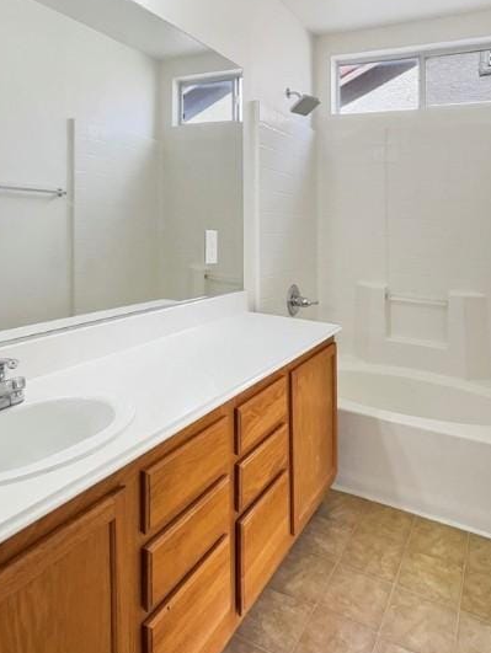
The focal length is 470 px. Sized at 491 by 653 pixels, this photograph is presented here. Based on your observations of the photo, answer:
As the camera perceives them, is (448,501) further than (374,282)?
No

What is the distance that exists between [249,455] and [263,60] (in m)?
2.02

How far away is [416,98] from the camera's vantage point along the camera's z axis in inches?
113

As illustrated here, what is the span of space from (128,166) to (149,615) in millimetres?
1400

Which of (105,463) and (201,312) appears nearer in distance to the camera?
(105,463)

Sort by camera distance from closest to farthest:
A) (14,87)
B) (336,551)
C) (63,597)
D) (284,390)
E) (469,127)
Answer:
1. (63,597)
2. (14,87)
3. (284,390)
4. (336,551)
5. (469,127)

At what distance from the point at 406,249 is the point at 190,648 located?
244 cm

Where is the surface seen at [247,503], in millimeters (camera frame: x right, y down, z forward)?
(10, 515, 1360)

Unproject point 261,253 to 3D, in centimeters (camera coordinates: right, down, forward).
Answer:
(9, -37, 243)

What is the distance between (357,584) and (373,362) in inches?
61.2

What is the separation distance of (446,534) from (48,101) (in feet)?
7.09

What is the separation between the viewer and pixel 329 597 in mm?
1639

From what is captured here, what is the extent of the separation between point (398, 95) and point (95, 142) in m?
2.16

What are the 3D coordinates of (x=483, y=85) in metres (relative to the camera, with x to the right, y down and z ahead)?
(1.41, -1.43, 2.71)

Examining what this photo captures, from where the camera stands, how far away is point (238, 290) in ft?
7.51

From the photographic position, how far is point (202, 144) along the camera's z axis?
6.67 ft

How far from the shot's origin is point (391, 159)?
2.87 metres

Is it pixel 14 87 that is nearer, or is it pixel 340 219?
pixel 14 87

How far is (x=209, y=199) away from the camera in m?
2.09

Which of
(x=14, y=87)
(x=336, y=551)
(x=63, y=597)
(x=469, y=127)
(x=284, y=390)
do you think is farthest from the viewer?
(x=469, y=127)

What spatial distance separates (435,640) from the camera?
1425 millimetres

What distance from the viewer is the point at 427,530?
1.98 metres

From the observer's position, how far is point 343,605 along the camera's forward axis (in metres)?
1.59
